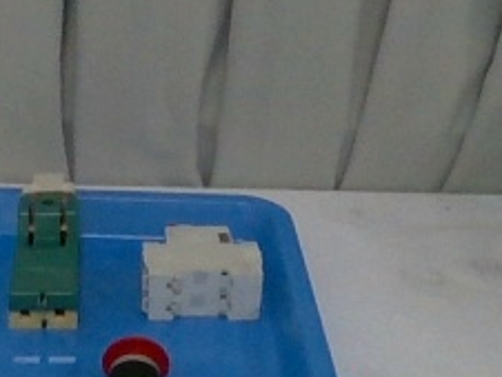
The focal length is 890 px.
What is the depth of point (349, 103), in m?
0.696
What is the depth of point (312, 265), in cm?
66.0
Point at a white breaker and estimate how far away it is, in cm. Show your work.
Position in the image: (201, 273)
Edges: (143, 271), (260, 271)
Span in pixels = 260 - 143 = 117 px
True span ≈ 7.8 cm
Depth = focal length × true span / span in pixels = 890 × 7.8 / 117 = 59.3 cm
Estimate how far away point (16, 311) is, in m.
0.575
